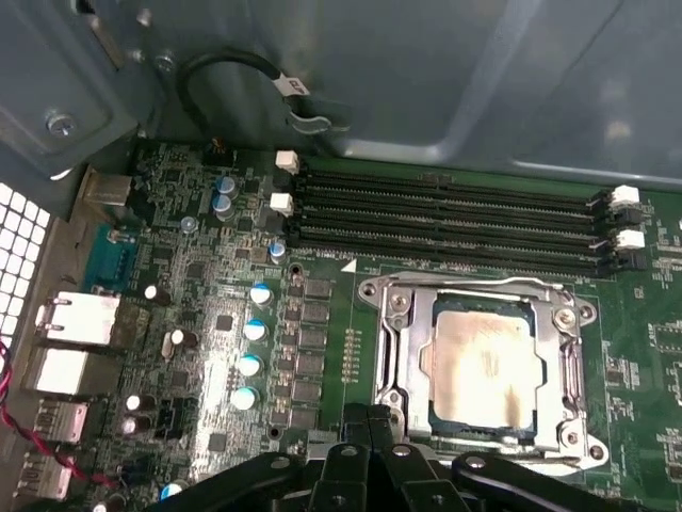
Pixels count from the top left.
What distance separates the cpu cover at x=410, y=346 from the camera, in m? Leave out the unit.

0.169

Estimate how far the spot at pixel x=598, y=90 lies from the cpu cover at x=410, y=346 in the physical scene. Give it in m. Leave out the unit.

0.114

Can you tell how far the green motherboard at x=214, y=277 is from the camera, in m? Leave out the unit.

0.181

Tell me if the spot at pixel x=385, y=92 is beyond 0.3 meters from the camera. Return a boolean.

false

